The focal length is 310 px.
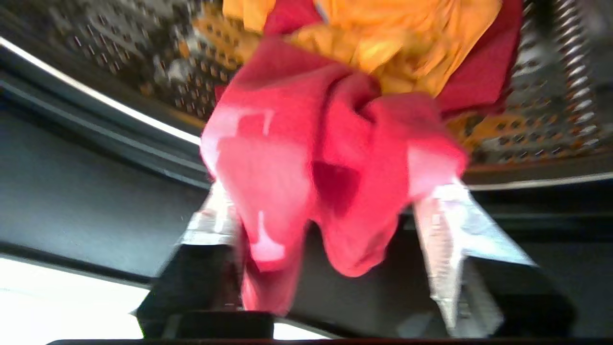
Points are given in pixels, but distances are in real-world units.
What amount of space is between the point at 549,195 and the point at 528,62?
0.199m

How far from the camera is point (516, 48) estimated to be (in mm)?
287

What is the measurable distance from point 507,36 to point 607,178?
0.203 m

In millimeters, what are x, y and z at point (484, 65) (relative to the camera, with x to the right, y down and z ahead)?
(165, -100, 280)

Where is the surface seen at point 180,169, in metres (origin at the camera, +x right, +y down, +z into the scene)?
(-0.082, -0.003, 0.201)

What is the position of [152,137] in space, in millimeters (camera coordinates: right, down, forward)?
(-97, -23, 194)

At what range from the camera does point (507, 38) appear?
0.930 ft

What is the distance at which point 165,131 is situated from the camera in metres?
0.194

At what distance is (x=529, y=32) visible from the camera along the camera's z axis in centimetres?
29.0

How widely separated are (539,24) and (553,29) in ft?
0.047

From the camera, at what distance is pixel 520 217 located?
159 millimetres

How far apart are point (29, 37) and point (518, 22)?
1.262 feet

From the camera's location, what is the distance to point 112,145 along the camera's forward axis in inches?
7.60

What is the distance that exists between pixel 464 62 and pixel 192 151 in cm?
24.9

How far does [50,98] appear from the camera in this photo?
0.179 meters

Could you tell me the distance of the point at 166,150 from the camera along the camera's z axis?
0.198 metres

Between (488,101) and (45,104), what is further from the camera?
(488,101)

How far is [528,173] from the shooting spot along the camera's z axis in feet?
0.515

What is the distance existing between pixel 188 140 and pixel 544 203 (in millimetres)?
203
